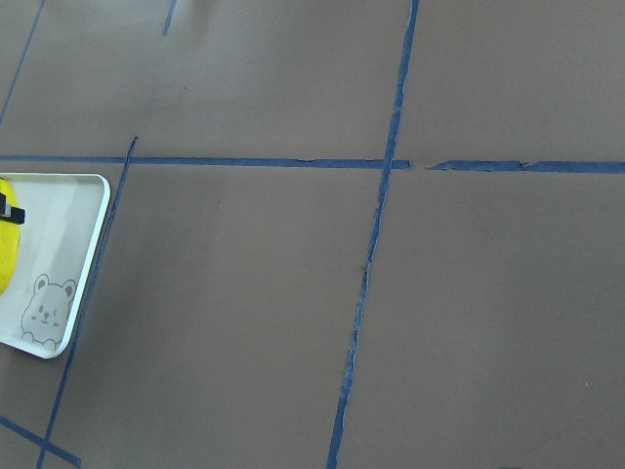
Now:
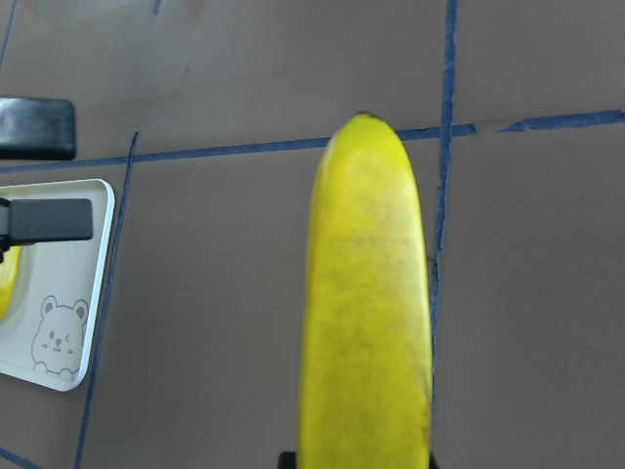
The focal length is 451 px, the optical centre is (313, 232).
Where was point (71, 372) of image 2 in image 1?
[55, 343]
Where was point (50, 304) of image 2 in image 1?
[42, 281]
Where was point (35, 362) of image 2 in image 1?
[23, 332]
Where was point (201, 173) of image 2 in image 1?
[187, 178]
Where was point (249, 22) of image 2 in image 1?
[242, 53]
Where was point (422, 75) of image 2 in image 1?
[374, 116]
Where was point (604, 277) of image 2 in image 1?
[492, 294]
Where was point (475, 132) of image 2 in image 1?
[409, 167]
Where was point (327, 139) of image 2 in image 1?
[294, 160]
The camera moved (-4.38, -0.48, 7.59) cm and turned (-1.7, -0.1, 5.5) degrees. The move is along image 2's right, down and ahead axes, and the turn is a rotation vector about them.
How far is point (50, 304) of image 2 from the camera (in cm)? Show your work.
In image 1: (42, 281)
Lens distortion: small
Corrected for the turn = (42, 281) rotated by (1.7, 0.1, -5.5) degrees = (49, 293)
Parallax in y = 293 - 304 = -11 px
Pixels from centre = 293 - 232 = 61 px
Depth = (focal length × move down - pixels from centre × move ahead) / parallax = (451 × (-0.48) - 61 × 7.59) / (-11) = (-216.48 - 462.99) / (-11) = -679.47 / (-11) = 61.8 cm
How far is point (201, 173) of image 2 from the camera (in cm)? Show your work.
In image 1: (187, 178)
Lens distortion: small
Corrected for the turn = (187, 178) rotated by (1.7, 0.1, -5.5) degrees = (182, 177)
Parallax in x = 182 - 201 = -19 px
Pixels from centre = 182 - 313 = -131 px
Depth = (focal length × move right - pixels from centre × move ahead) / parallax = (451 × (-4.38) - (-131) × 7.59) / (-19) = (-1975.38 - (-994.29)) / (-19) = -981.09 / (-19) = 51.6 cm
